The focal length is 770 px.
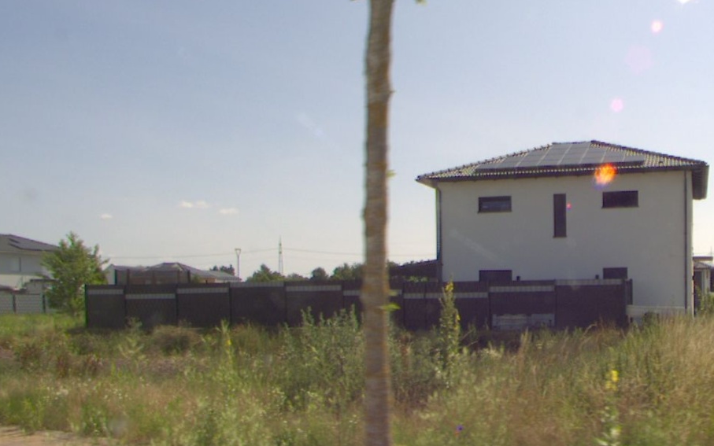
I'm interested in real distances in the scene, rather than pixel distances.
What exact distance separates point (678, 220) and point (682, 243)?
90cm

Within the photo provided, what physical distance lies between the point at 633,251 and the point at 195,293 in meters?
18.2

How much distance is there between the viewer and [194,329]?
3172cm

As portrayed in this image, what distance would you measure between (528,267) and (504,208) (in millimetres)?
2623

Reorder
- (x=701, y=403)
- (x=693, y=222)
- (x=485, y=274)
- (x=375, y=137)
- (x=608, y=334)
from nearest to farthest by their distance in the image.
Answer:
(x=375, y=137) < (x=701, y=403) < (x=608, y=334) < (x=693, y=222) < (x=485, y=274)

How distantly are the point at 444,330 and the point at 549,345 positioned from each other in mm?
13915

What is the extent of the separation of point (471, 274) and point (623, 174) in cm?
751

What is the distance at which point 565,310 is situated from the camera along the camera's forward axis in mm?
27277

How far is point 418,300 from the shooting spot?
29686 millimetres

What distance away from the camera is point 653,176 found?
97.4ft

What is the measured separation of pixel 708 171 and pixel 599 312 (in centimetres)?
758

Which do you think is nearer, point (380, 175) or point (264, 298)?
point (380, 175)

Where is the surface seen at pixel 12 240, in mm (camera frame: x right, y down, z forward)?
(-32131, 1951, 81756)

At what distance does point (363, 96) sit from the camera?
2.70 m

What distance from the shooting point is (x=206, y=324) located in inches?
1318

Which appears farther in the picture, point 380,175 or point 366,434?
point 366,434

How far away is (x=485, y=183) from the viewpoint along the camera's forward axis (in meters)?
32.6

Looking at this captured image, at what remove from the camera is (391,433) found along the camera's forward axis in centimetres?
736

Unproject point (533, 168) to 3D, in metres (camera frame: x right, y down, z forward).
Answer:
(7.34, -2.23, 31.90)

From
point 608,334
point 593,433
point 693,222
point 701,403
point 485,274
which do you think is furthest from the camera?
point 485,274

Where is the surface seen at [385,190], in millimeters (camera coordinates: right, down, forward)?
(106, -109, 2754)

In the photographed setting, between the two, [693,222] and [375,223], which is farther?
[693,222]

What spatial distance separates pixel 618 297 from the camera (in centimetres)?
2652
